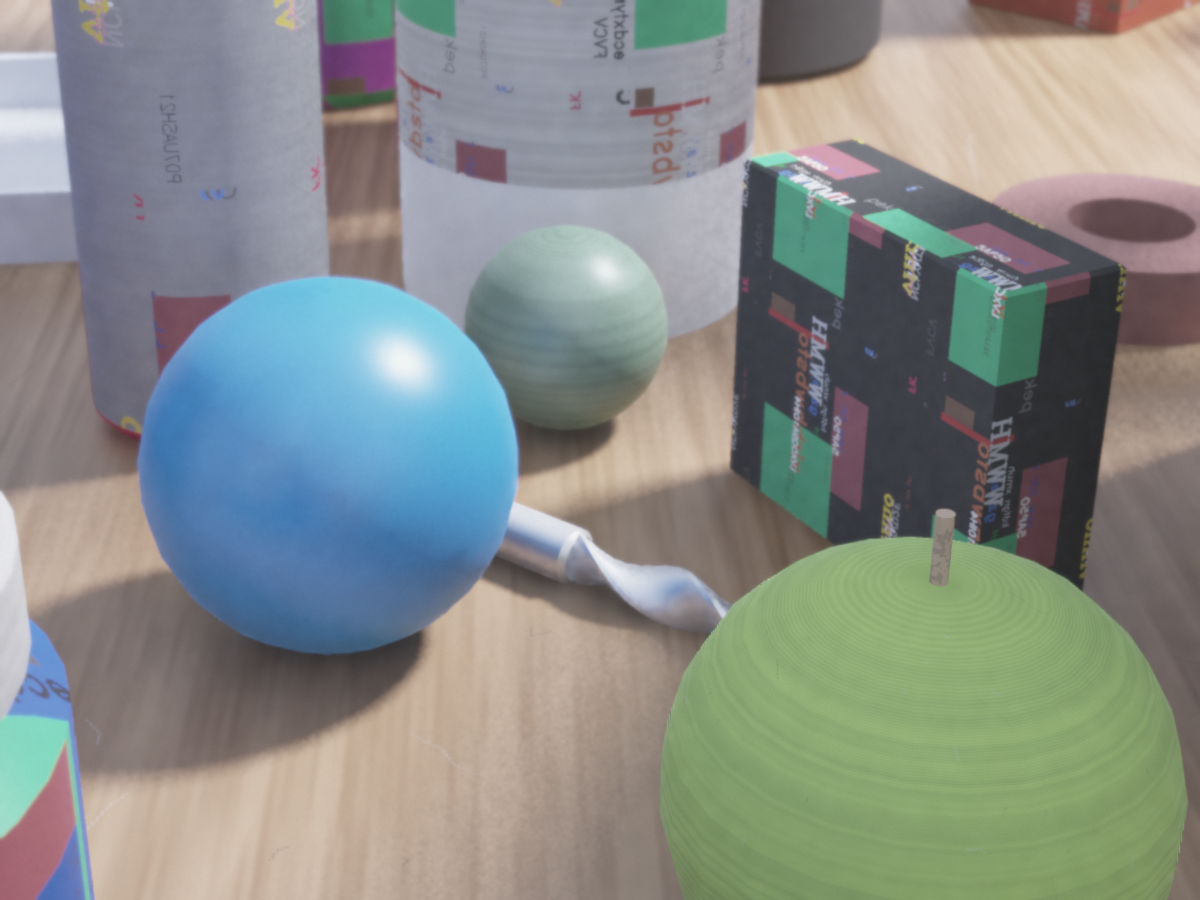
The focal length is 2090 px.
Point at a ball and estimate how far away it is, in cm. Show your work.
Pixel: (328, 465)
Endpoints: (143, 428), (512, 502)
Size in the image = sqrt((512 - 143)**2 + (502 - 428)**2) = 376 px
Real size ~ 6.4 cm
Depth = focal length * real size / size in the image = 2090 * 6.4 / 376 = 35.6 cm
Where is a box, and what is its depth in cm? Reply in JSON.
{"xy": [918, 358], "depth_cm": 37.7}
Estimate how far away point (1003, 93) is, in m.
0.685
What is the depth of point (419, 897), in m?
0.318
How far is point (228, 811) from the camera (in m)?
0.336
